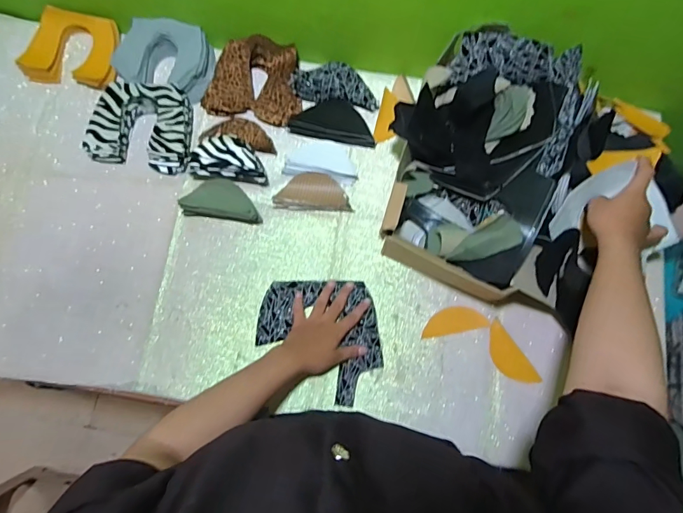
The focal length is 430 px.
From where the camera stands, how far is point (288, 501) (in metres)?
0.268

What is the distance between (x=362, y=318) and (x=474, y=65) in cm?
41.5

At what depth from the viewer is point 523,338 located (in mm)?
643

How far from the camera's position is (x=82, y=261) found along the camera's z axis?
2.191ft

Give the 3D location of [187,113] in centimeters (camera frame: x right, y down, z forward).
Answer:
(-25.5, -23.7, 71.0)

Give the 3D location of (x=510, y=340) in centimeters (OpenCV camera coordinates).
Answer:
(25.4, 12.6, 64.3)

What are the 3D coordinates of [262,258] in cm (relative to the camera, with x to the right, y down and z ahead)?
(-12.4, 0.3, 67.2)

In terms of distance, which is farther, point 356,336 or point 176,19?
point 176,19

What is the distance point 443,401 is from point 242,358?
0.981ft

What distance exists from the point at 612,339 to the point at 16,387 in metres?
1.537

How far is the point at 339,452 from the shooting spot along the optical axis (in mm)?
311

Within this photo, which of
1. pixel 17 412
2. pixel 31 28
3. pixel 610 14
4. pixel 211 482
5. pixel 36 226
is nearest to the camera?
pixel 211 482

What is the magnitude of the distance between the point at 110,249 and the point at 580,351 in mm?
659

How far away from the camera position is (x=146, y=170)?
709mm

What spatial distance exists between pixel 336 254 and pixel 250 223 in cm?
14.6

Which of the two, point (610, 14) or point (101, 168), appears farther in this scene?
point (101, 168)

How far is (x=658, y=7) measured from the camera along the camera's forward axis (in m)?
0.555

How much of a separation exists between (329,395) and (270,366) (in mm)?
117

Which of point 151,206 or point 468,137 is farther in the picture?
point 151,206

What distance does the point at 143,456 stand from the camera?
39.7 centimetres

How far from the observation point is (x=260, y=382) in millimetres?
526

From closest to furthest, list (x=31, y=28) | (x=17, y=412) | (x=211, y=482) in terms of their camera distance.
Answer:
1. (x=211, y=482)
2. (x=31, y=28)
3. (x=17, y=412)

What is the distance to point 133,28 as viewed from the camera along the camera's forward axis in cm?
74.4
